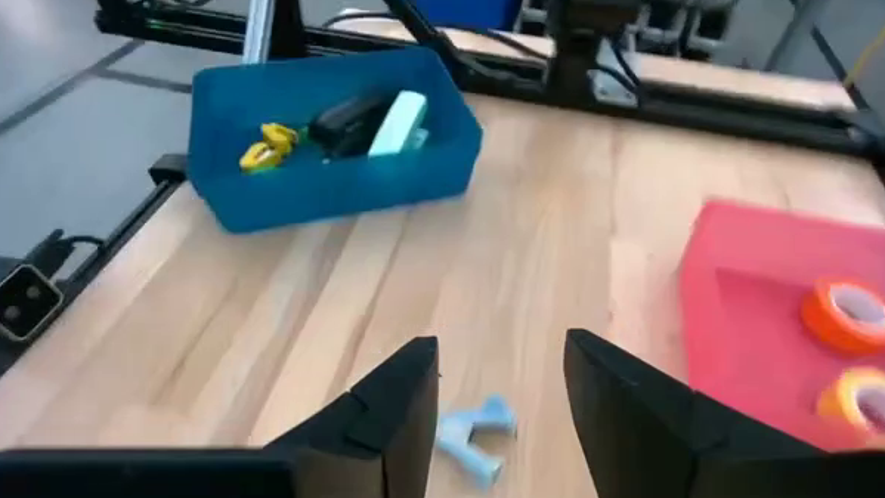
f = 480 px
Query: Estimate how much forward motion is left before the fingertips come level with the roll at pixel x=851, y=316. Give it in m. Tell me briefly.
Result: The roll at pixel x=851, y=316 is 0.248 metres ahead.
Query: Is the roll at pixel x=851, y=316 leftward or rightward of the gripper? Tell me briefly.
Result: That's right.
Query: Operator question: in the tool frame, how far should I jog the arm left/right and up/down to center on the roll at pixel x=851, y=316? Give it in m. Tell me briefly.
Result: It's 0.309 metres to the right and 0.115 metres down.
